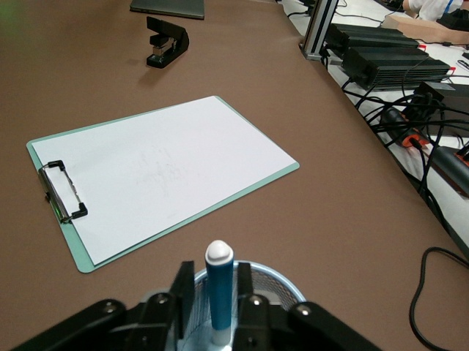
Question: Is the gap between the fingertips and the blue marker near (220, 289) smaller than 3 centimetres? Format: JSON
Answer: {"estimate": true}

